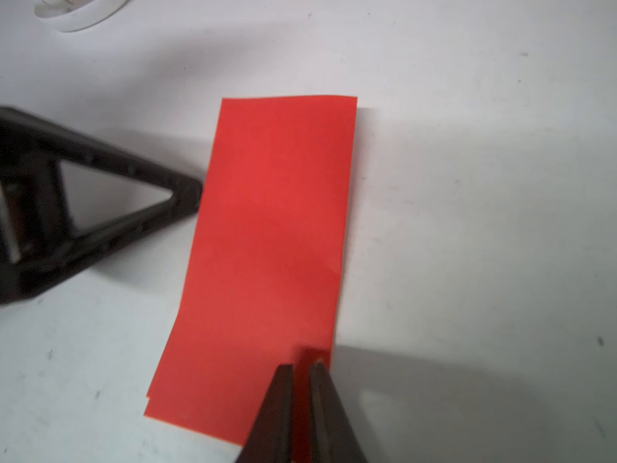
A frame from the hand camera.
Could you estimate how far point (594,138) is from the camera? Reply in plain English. Along the camera's viewing axis, point (594,138) is 12.0 cm out.
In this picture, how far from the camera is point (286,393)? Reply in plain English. The picture puts point (286,393) at a depth of 7.9 cm.
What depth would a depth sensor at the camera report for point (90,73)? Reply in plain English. From where the picture was taken, point (90,73) is about 21.7 cm away.
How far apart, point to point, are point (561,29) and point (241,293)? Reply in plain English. As the crow flies, point (561,29) to point (241,293) is 21.8 cm.
